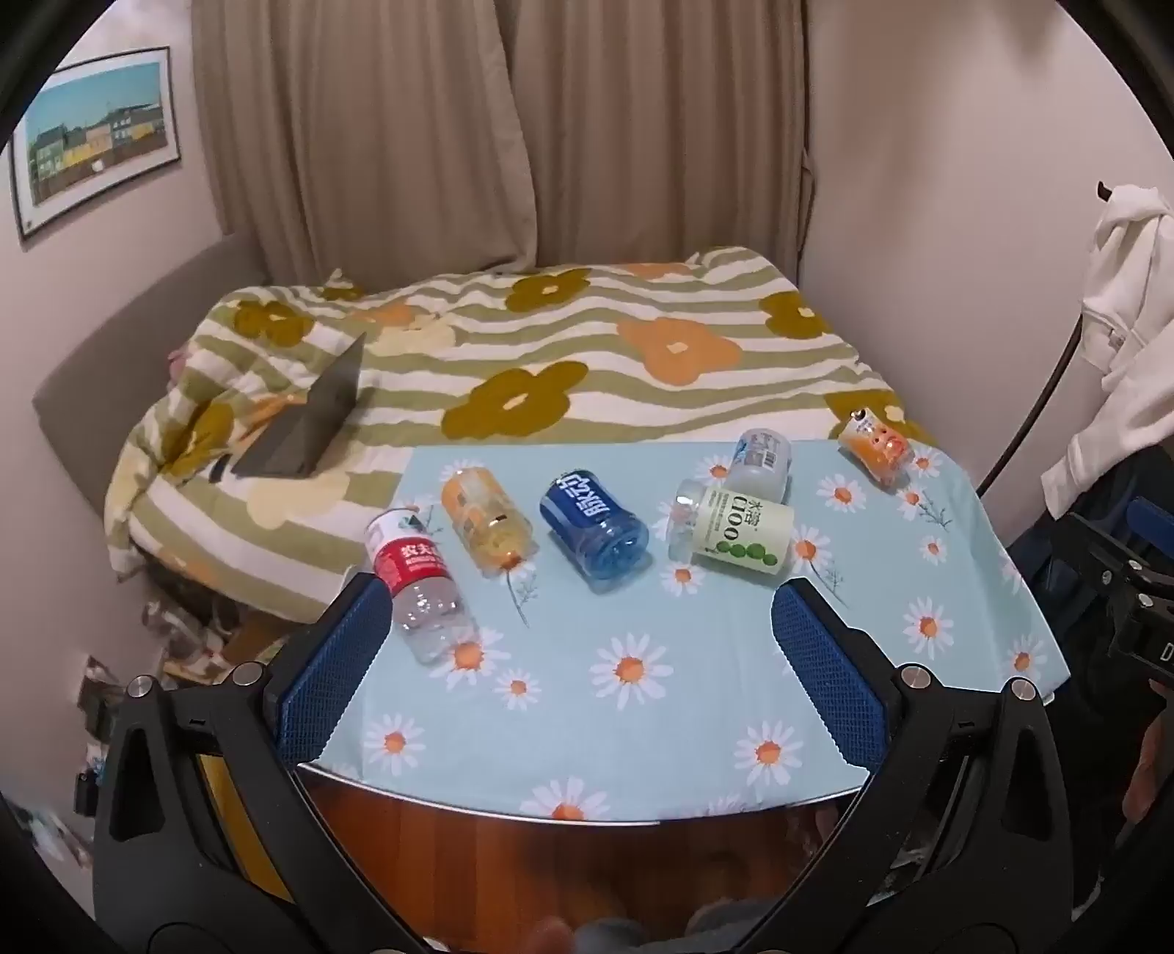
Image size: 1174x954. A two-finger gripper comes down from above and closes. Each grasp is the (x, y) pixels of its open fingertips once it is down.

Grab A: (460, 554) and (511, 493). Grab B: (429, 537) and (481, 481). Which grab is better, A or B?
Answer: A

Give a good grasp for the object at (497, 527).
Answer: [[448, 536], [518, 499]]

